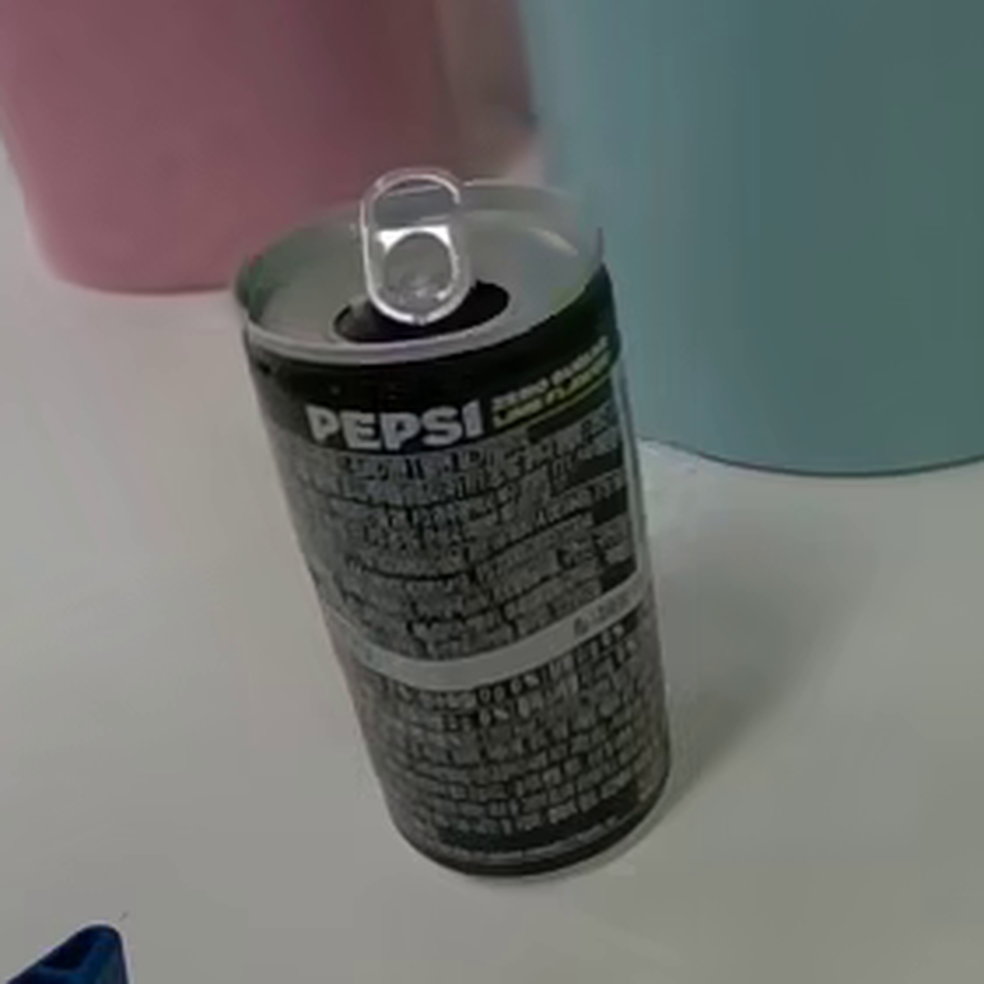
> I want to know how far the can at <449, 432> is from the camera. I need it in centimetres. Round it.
18cm
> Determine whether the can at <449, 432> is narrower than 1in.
no
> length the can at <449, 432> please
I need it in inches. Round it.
5in
